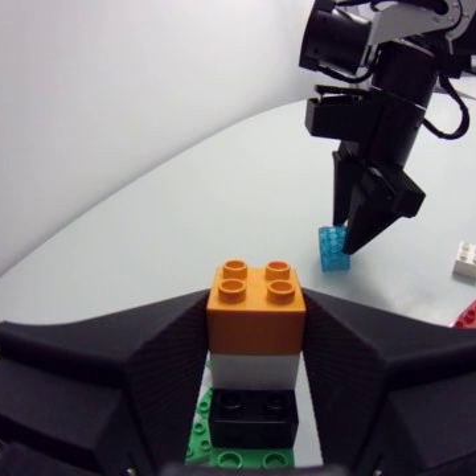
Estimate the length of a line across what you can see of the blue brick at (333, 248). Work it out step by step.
Physical size ≈ 4.9 cm
Edges: (332, 227), (335, 272)
Size in the image = √((335 − 332)² + (272 − 227)²) = 45 px
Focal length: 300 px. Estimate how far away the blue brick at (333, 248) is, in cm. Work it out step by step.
Depth = focal length × physical size / size in the image = 300 × 4.9 / 45 = 32.7 cm
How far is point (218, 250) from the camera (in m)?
0.399
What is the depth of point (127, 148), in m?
0.669
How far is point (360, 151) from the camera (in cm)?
23.9
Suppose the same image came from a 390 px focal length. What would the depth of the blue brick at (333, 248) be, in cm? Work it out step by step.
Depth = focal length × physical size / size in the image = 390 × 4.9 / 45 = 42.5 cm
